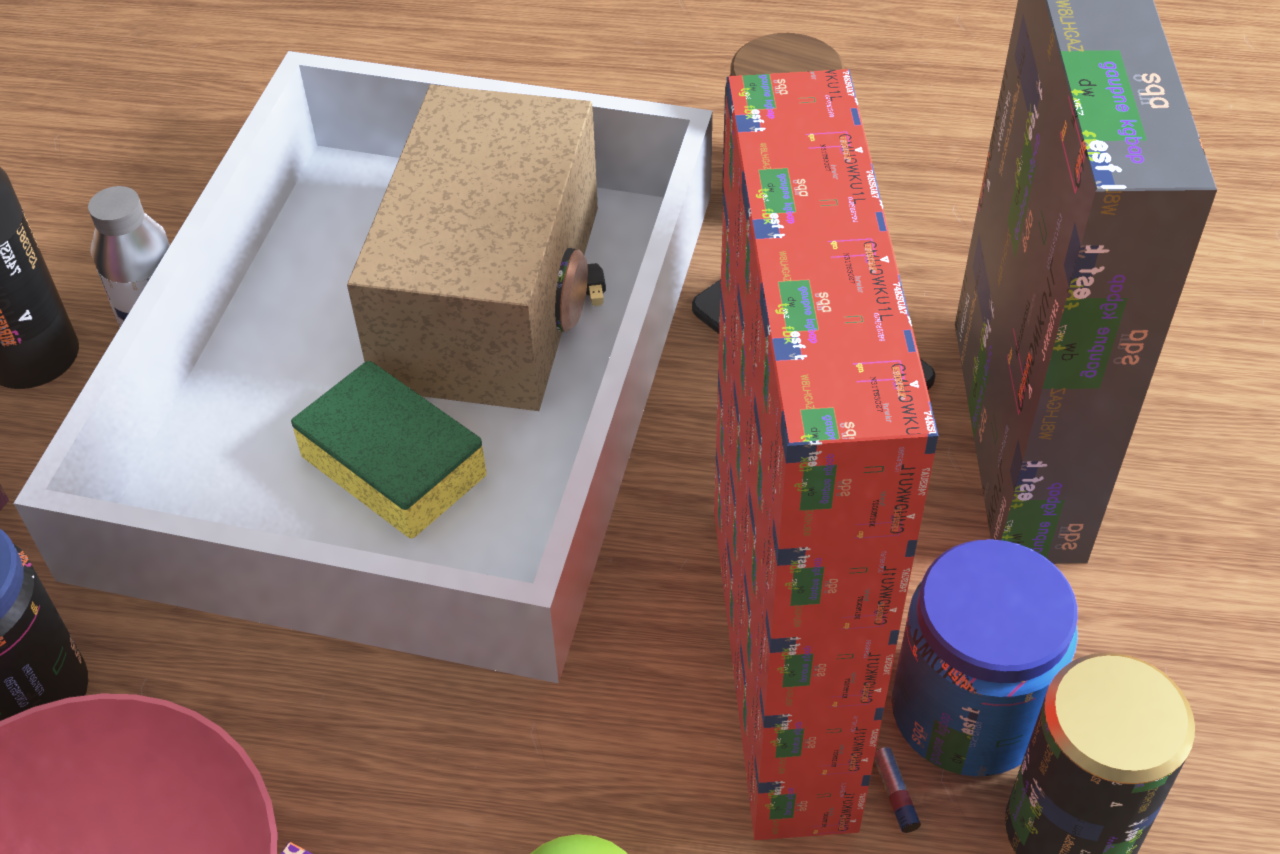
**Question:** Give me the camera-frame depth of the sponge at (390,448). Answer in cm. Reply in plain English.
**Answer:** That's 92.5cm.

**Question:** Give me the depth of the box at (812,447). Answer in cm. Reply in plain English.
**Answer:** That's 56.2cm.

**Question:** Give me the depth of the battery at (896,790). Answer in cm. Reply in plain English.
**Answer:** That's 81.2cm.

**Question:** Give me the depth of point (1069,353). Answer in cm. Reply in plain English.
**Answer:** That's 77.1cm.

